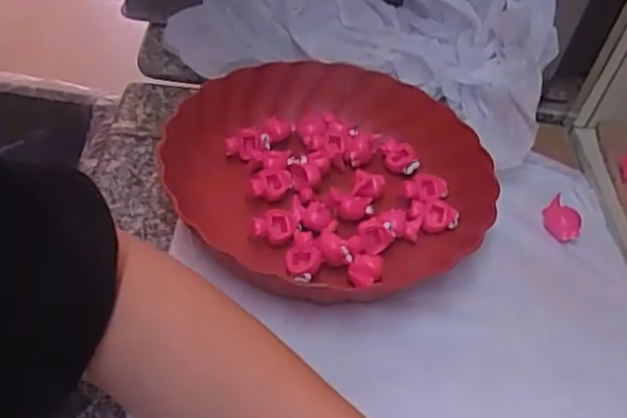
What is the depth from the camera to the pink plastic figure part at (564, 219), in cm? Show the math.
Edges: (546, 206), (578, 237)
Actual size across the line of sight ≈ 3.5 cm
Apparent size = sqrt((578 - 546)^2 + (237 - 206)^2) = 45 px
Focal length ≈ 640 px
Distance = focal length * actual size / apparent size = 640 * 3.5 / 45 = 49.8 cm
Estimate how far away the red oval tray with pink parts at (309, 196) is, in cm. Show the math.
Edges: (161, 177), (498, 179)
Actual size across the line of sight ≈ 26.9 cm
Apparent size = sqrt((498 - 161)^2 + (179 - 177)^2) = 337 px
Distance = focal length * actual size / apparent size = 640 * 26.9 / 337 = 51.1 cm
